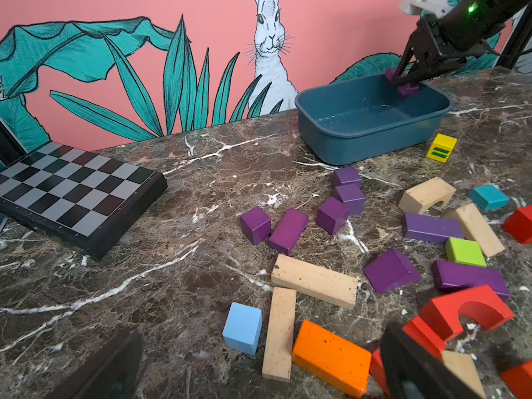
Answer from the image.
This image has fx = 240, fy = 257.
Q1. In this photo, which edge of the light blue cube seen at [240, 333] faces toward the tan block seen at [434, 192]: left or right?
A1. right

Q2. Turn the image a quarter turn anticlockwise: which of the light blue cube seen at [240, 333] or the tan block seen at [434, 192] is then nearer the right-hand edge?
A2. the light blue cube

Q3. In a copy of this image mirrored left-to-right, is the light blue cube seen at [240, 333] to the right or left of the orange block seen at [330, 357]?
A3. right

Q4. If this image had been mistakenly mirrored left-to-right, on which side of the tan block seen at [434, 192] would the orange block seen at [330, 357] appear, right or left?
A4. right

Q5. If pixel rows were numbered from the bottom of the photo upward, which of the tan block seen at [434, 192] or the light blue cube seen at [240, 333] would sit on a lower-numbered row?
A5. the light blue cube

